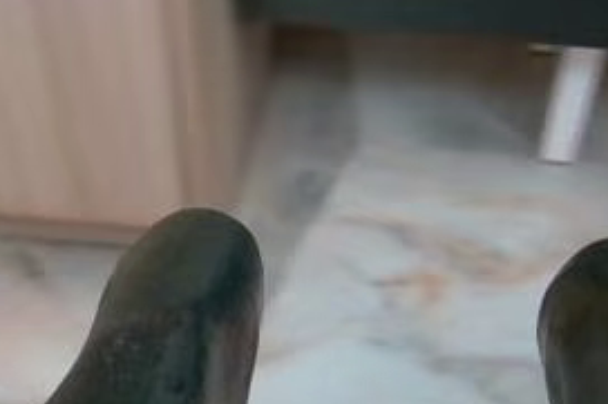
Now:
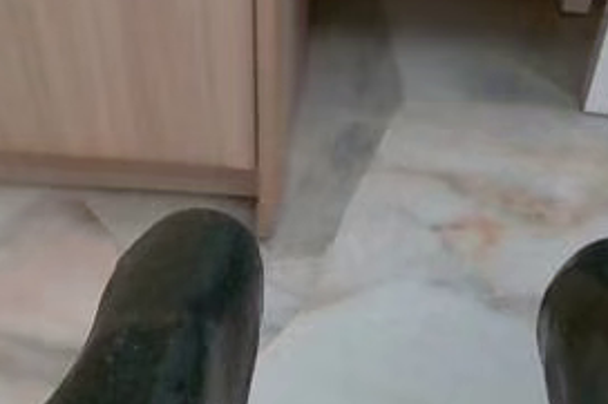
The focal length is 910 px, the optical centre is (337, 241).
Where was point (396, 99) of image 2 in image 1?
[351, 143]
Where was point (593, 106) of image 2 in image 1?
[549, 153]
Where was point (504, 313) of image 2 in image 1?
[445, 374]
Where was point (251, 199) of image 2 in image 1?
hidden
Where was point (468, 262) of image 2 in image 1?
[409, 319]
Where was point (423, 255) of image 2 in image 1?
[364, 312]
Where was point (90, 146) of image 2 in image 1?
[28, 205]
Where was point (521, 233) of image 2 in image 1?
[467, 289]
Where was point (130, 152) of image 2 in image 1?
[68, 212]
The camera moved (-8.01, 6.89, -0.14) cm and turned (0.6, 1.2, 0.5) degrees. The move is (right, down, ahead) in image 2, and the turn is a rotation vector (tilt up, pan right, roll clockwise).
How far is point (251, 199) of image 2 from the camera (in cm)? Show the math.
Match in image 1: hidden, so can't triangulate
Depth by eye ≈ 97.4 cm
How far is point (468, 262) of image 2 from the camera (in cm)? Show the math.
Match in image 1: (409, 319)
Lens distortion: small
Without the rotation = (409, 319) rotated by (-0.6, -1.2, -0.5) degrees = (391, 328)
Shift in x = 391 − 468 = -77 px
Pixels from centre = 391 − 337 = 54 px
Depth = (focal length × move right − pixels from centre × move ahead) / shift = (910 × (-8.01) − 54 × (-0.14)) / (-77) = (-7289.1 − (-7.56)) / (-77) = -7281.54 / (-77) = 94.6 cm
